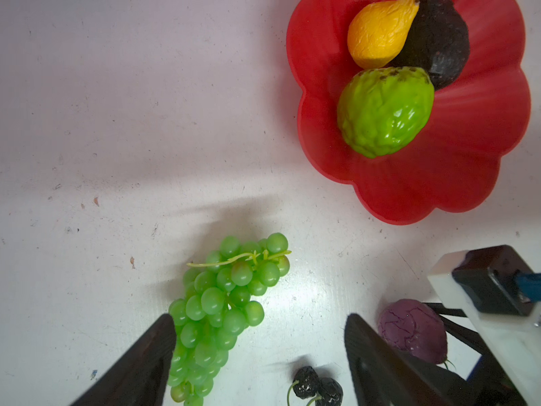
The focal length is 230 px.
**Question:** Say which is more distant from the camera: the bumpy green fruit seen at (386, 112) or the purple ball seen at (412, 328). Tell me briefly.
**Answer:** My answer is the purple ball.

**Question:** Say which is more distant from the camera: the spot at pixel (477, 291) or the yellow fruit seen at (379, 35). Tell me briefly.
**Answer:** My answer is the yellow fruit seen at (379, 35).

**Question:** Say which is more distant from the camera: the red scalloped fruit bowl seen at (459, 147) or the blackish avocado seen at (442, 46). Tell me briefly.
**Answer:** My answer is the red scalloped fruit bowl.

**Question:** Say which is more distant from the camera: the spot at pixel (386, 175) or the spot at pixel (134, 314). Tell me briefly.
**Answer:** My answer is the spot at pixel (386, 175).

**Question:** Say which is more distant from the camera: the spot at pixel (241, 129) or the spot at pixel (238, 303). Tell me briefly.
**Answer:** My answer is the spot at pixel (241, 129).

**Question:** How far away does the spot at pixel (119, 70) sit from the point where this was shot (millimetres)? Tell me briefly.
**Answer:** Somewhere near 206 mm.

